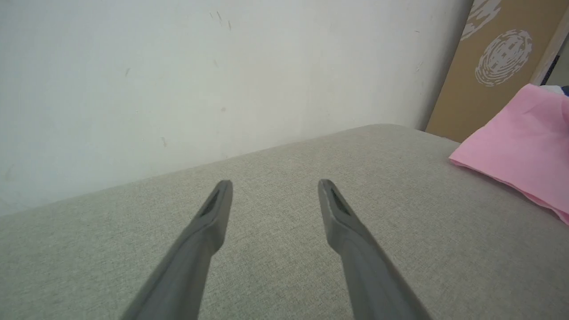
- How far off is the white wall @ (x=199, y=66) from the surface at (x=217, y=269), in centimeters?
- ~34.4 cm
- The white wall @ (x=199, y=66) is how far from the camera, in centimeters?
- Maybe 39.0 cm.
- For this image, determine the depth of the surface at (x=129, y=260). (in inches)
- 6.7 in.
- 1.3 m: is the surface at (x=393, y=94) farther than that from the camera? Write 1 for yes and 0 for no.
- 0
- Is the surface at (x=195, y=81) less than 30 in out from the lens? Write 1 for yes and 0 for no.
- 1
